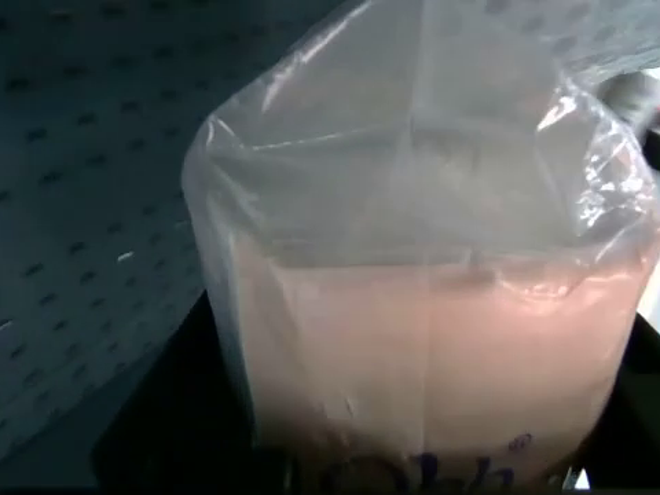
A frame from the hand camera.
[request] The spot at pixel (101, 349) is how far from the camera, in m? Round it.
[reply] 0.34 metres.
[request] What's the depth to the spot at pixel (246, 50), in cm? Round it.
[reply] 32 centimetres.
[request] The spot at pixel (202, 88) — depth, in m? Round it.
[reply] 0.31 metres.
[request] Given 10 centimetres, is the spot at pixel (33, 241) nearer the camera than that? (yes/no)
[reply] No.
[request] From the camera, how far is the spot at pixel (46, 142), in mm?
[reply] 246 millimetres.
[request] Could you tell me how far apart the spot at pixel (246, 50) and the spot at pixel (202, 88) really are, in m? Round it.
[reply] 0.04 metres.
